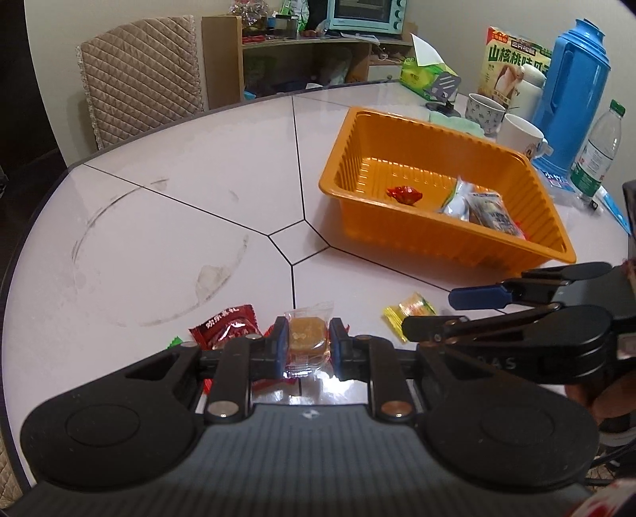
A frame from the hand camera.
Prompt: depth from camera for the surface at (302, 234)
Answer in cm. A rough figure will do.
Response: 30 cm

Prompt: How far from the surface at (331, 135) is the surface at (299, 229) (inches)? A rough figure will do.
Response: 9 in

